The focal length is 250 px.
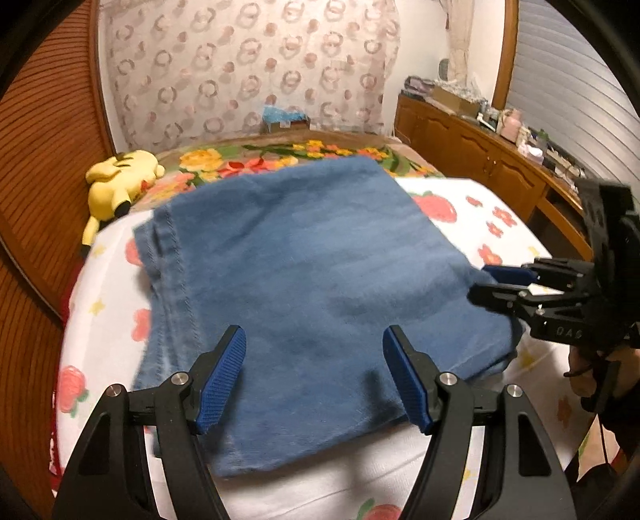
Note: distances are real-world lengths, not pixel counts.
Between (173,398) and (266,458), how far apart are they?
61 millimetres

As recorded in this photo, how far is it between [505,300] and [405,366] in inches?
4.45

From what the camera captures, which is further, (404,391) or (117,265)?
(117,265)

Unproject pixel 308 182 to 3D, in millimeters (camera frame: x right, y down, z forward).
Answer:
(-4, -79, 217)

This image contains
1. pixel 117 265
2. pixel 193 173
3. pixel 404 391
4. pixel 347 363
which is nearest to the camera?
pixel 404 391

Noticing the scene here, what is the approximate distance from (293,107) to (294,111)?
0.034 meters

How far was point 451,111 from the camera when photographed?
46.63 inches

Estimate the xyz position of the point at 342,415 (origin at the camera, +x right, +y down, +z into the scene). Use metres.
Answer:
(0.015, 0.074, 0.109)

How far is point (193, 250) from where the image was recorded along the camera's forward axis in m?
0.172

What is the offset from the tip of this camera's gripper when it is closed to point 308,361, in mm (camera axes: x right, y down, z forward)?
(-2, 16, 0)

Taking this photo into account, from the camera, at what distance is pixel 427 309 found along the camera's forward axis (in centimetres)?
15.3

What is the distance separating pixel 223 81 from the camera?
1.283 metres

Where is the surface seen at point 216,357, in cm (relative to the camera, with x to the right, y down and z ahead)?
(-3.6, 3.3, 8.4)

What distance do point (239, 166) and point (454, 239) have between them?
86.0 cm

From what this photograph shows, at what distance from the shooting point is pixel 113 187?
1.786 ft

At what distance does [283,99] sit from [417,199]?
1.694 m

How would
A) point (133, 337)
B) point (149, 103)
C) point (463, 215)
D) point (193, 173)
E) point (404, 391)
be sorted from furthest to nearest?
point (149, 103)
point (193, 173)
point (463, 215)
point (133, 337)
point (404, 391)

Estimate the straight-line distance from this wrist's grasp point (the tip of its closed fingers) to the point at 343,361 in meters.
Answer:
0.024

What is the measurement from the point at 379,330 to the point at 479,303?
83 mm

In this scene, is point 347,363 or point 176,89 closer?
point 347,363

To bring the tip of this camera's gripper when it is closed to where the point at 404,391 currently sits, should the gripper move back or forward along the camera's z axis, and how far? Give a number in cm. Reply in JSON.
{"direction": "back", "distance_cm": 4.9}

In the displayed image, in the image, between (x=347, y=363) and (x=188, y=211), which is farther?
(x=188, y=211)

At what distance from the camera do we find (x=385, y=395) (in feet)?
0.383

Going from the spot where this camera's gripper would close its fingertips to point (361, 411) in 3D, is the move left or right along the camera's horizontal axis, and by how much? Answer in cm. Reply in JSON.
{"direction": "right", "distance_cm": 2.5}

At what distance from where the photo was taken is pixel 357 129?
1.754 m

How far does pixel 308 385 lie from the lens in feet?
0.398

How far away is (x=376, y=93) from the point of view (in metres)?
1.537
